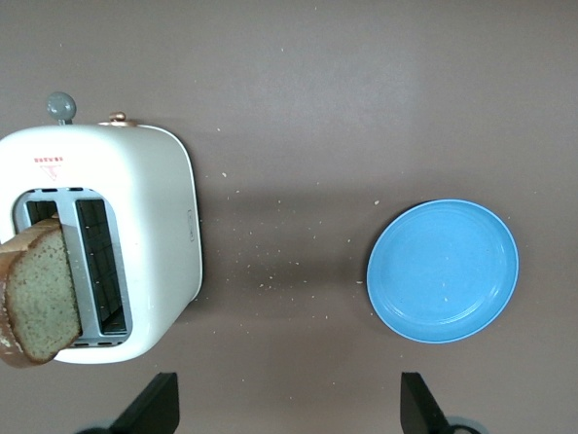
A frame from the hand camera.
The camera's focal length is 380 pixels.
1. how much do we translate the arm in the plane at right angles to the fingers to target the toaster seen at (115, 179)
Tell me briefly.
Just 15.7 cm to the left and 9.8 cm up.
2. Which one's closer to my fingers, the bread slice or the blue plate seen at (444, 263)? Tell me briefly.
It's the bread slice that's closer.
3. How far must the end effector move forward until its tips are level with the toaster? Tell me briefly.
15.9 cm more.
